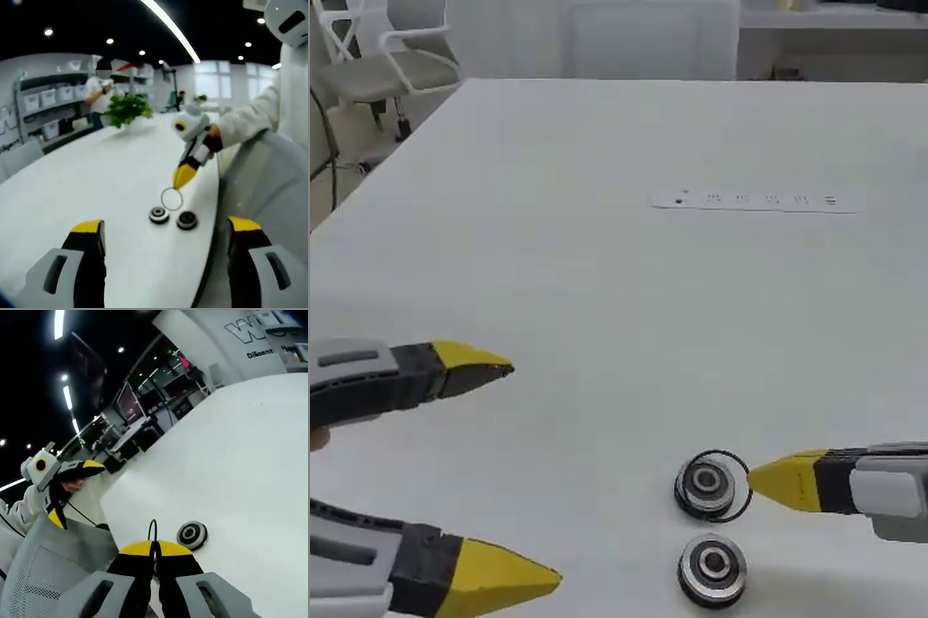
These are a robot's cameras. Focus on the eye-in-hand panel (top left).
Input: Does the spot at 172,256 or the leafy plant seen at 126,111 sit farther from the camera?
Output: The leafy plant seen at 126,111.
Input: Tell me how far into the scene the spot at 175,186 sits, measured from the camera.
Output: 24.3 centimetres.
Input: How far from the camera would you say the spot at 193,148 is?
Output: 27.4 centimetres.
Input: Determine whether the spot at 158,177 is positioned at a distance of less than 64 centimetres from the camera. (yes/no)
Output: Yes.
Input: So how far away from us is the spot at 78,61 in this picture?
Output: 183.2 centimetres.
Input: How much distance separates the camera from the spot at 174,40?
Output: 317.4 centimetres.
